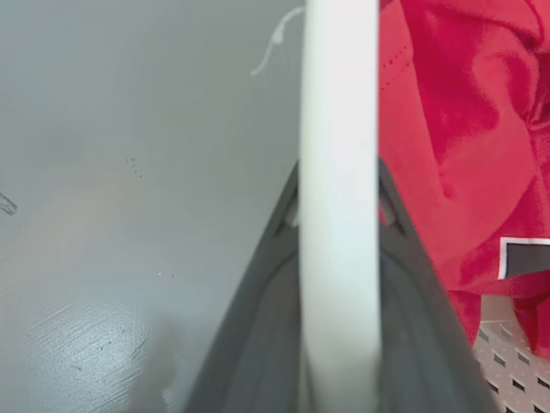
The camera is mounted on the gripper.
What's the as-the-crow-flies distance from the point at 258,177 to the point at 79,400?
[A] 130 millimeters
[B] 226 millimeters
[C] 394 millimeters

[B]

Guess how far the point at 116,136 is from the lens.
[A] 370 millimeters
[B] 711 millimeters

[A]

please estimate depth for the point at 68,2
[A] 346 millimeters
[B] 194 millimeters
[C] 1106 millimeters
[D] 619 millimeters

[A]

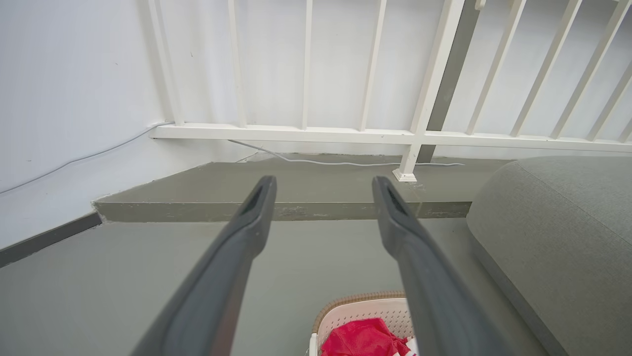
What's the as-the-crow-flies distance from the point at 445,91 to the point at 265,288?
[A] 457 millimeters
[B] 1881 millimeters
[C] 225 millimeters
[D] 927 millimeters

[D]

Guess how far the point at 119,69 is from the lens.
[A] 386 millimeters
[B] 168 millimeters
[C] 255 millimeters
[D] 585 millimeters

[D]

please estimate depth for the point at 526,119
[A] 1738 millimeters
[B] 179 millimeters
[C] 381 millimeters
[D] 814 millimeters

[D]

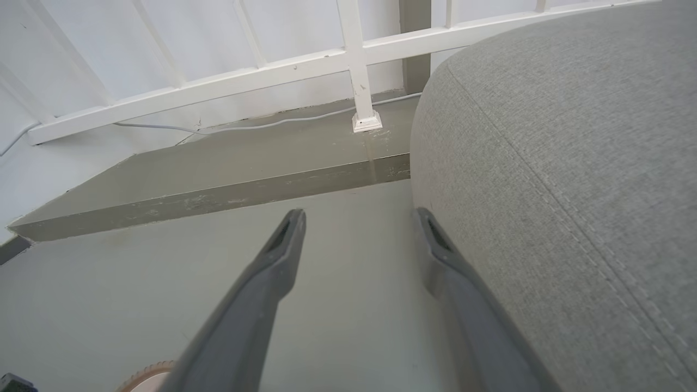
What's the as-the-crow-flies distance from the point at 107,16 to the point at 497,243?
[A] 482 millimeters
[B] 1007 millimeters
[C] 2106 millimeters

[B]

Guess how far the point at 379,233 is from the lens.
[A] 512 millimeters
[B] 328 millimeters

[A]

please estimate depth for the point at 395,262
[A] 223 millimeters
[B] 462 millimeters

[B]

